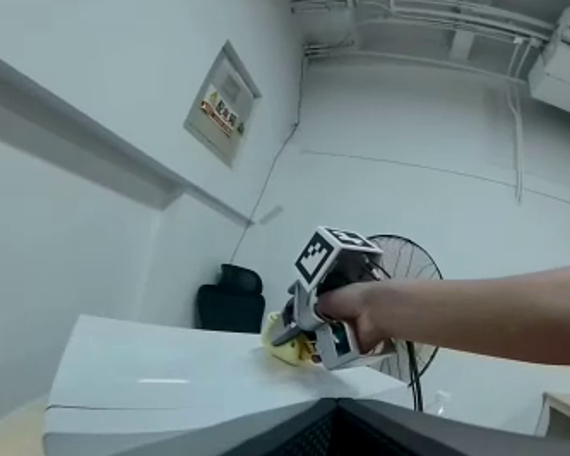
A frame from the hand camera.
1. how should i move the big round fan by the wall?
hold its stand, not the cage
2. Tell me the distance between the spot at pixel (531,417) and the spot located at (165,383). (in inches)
84 inches
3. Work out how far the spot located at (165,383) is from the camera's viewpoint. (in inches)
9 inches
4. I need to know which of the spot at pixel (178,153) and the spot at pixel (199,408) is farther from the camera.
The spot at pixel (178,153)
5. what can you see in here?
there's a white table, a hand holding a device with black and white markers, something yellow, a black chair, a fan, and a panel with a warning sign on the wall.
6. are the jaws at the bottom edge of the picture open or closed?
they look closed, with the tips meeting near the middle.
